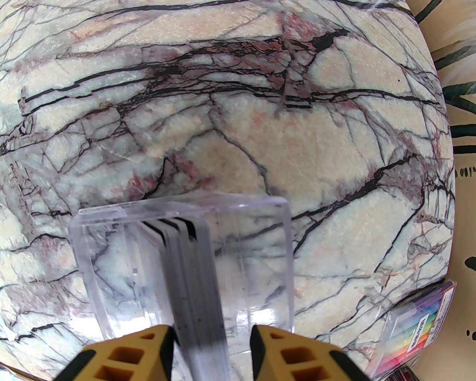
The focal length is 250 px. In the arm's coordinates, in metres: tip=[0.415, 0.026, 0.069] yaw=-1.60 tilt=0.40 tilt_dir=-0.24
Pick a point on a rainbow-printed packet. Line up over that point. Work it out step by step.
Rainbow-printed packet: pixel (400, 330)
Spot straight below the gripper: (220, 316)
Gap right in the picture ≈ 0.183 m
Gap up in the picture ≈ -0.092 m
Picture right, in the arm's axes = (cos(yaw), sin(yaw)) = (cos(-1.60), sin(-1.60)) = (-0.029, -1.000)
Picture up, in the arm's axes = (-sin(yaw), cos(yaw)) = (1.000, -0.029)
Move = gap right * picture right + gap up * picture up = 0.183 * (-0.029, -1.000) + (-0.092) * (1.000, -0.029) = (-0.097, -0.180) m
Goal = tip + move = (0.415, 0.026) + (-0.097, -0.180) = (0.318, -0.154) m
Length of the move = sqrt((-0.097)^2 + (-0.180)^2) = 0.204 m
Lined up to begin with (within 0.02 m)? 0.204 >= 0.02, so no
